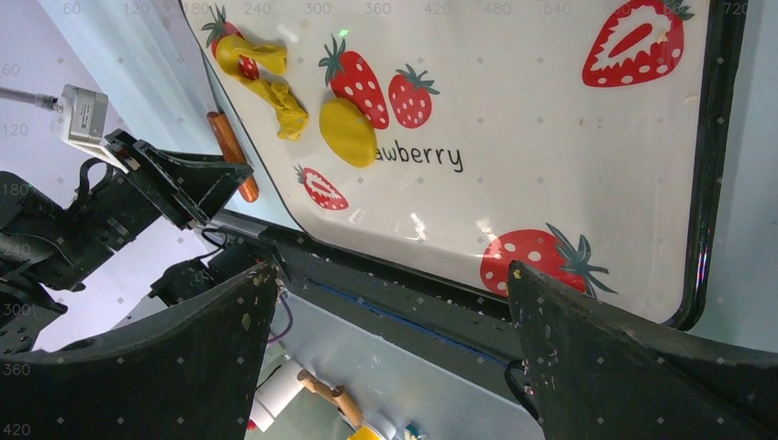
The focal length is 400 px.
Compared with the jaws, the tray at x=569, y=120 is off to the right.
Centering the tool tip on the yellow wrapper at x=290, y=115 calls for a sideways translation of 83 mm to the left.
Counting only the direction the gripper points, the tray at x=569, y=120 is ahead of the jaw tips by 70 mm.
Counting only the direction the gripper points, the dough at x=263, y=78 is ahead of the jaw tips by 217 mm.
